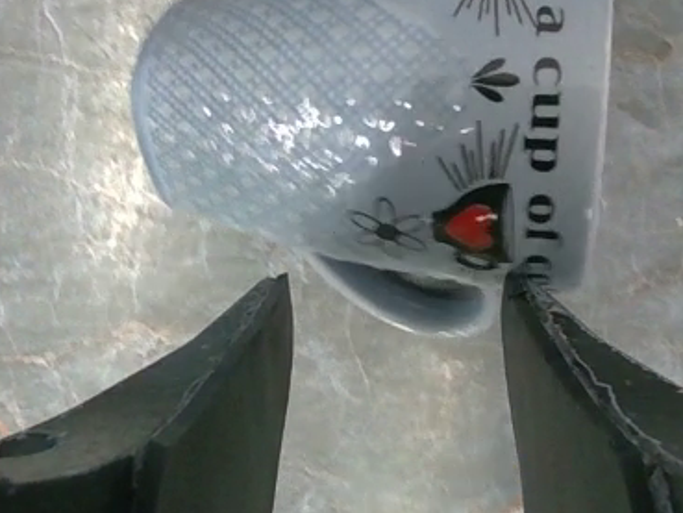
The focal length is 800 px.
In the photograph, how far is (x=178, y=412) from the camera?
87 millimetres

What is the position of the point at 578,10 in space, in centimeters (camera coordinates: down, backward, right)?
(-4.0, -12.6, 3.9)

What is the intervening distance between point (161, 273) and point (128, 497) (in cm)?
16.1

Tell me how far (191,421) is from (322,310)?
0.135 m

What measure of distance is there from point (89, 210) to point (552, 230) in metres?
0.133

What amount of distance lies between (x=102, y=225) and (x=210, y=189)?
0.074 m

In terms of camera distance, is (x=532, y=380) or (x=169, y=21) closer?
(x=532, y=380)

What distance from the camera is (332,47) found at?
5.43 inches

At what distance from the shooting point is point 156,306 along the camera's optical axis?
225mm

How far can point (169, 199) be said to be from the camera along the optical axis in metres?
0.166

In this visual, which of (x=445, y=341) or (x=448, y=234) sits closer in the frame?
(x=448, y=234)

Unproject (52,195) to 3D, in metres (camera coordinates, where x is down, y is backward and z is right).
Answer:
(-0.017, -0.217, -0.076)

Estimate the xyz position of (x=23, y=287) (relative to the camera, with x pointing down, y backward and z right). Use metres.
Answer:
(0.008, -0.228, -0.087)

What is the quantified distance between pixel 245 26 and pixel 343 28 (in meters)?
0.020

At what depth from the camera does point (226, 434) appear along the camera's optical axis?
9.4 centimetres

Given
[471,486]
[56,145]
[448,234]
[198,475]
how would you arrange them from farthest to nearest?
[471,486] > [56,145] > [448,234] > [198,475]

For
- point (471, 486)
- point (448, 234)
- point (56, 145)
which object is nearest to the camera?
point (448, 234)

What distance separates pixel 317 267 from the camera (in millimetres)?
208

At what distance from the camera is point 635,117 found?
0.625 feet

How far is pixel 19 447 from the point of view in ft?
0.253

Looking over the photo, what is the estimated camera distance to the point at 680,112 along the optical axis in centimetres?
18.8

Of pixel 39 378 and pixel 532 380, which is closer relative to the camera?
pixel 532 380

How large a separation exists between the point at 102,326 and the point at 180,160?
9.1cm
